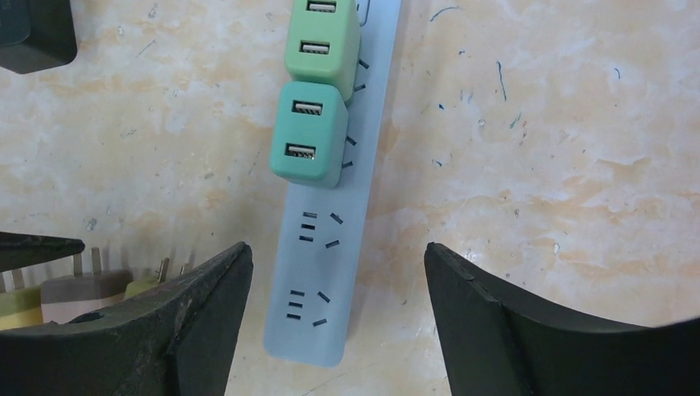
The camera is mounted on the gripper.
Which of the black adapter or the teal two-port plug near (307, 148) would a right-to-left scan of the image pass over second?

the black adapter

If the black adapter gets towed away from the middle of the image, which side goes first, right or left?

left

